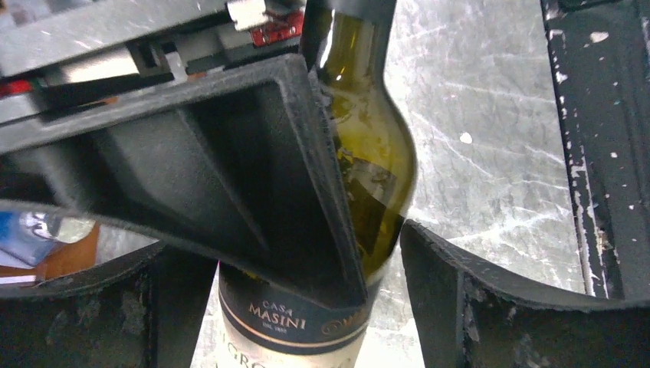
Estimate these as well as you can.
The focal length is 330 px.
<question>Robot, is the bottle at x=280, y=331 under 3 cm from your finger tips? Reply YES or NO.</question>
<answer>NO</answer>
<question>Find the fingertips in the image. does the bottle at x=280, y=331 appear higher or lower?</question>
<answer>lower</answer>
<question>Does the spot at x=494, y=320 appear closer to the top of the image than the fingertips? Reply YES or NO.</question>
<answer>NO</answer>
